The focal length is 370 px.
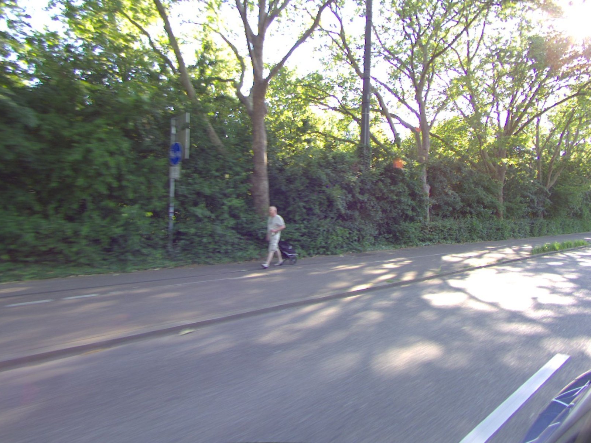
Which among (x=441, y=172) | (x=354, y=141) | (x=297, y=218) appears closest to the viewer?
(x=297, y=218)

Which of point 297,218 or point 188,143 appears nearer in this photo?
point 188,143

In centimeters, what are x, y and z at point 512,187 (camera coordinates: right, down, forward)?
(1939, -295, 3431)

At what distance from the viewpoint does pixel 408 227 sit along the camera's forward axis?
1729cm

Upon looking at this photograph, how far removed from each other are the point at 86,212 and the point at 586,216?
178 ft

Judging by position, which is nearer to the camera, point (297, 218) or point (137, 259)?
point (137, 259)

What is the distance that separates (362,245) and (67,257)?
10375mm

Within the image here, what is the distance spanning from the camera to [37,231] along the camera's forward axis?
24.6 ft

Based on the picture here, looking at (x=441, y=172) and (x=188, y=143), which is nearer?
(x=188, y=143)

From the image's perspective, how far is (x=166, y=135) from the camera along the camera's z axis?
1096 cm

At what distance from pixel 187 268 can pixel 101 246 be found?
6.77 ft

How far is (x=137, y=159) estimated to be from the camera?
930 centimetres

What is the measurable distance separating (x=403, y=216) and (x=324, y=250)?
6.36 meters

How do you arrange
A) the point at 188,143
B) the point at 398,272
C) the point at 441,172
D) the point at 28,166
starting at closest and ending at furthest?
1. the point at 28,166
2. the point at 398,272
3. the point at 188,143
4. the point at 441,172

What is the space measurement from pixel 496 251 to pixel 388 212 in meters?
4.79

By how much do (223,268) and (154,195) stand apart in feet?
8.26

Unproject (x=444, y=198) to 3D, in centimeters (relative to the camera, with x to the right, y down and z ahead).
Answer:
(810, -123, 2065)

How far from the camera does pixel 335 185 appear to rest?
1376 centimetres

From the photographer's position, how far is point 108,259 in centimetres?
829

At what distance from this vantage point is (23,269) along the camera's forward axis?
714 cm

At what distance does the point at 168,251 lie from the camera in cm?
955

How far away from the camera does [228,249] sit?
1075 centimetres

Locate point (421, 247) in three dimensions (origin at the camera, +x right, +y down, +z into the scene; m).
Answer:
(5.58, 1.12, 16.80)
